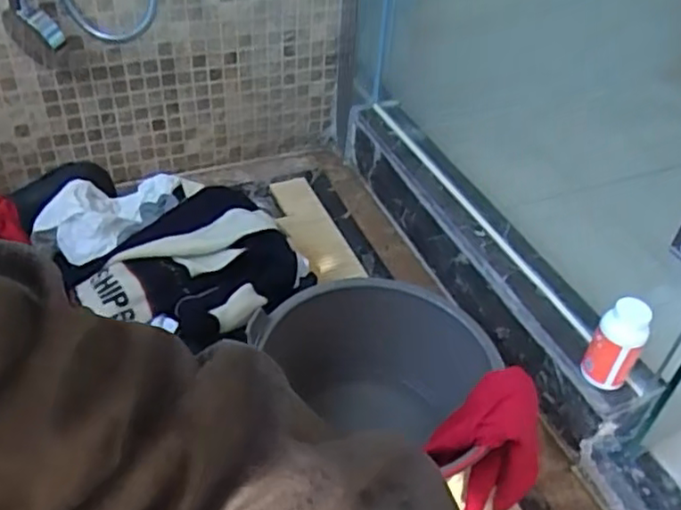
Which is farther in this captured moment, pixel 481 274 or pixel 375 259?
pixel 375 259

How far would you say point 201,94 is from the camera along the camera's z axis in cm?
145.6

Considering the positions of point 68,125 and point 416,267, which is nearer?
point 416,267

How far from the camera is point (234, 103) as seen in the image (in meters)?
1.565

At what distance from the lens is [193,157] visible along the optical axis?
1420mm

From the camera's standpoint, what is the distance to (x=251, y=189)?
4.416ft

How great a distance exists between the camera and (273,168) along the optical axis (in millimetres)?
1483

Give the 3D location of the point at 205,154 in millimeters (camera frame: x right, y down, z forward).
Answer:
(-289, -215, 1424)

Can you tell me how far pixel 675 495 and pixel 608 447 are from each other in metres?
0.112

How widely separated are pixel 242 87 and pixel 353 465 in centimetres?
137.4

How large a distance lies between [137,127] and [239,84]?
0.256 meters

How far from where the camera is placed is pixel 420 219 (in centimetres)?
115.5

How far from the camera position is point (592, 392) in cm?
78.5

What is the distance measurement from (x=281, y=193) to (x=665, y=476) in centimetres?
79.7

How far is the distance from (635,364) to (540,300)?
14.6cm

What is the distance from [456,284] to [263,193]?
0.491 metres

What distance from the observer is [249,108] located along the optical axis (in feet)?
5.128

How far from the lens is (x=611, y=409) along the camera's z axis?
0.774 meters

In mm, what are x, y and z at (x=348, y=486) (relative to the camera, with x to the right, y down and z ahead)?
(3, 84, 241)

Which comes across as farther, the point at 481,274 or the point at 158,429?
the point at 481,274

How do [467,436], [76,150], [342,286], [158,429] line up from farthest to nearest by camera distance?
[76,150] → [342,286] → [467,436] → [158,429]

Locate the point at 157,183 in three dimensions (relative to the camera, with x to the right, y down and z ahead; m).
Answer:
(-0.318, -0.124, 1.154)

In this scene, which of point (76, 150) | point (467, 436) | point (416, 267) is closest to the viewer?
point (467, 436)
